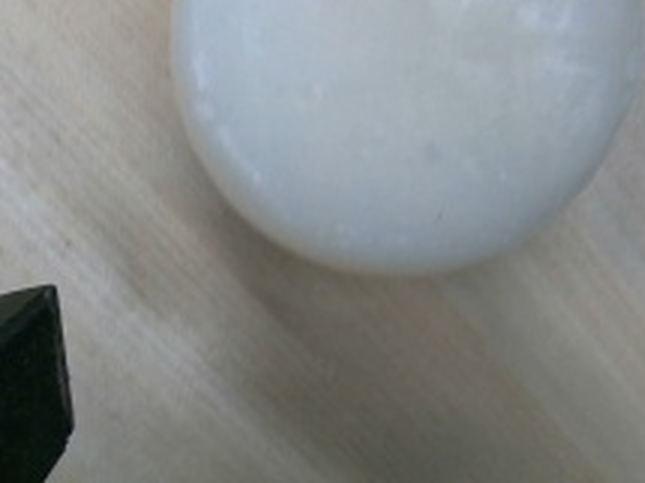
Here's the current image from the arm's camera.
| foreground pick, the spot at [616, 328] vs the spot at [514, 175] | spot at [514, 175] |
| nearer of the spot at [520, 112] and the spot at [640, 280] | spot at [520, 112] |
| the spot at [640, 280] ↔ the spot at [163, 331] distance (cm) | 9 |
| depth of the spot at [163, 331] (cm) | 13 |
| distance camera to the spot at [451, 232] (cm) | 9 |
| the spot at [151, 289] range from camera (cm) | 13 |
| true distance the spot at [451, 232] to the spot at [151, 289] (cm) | 6 |
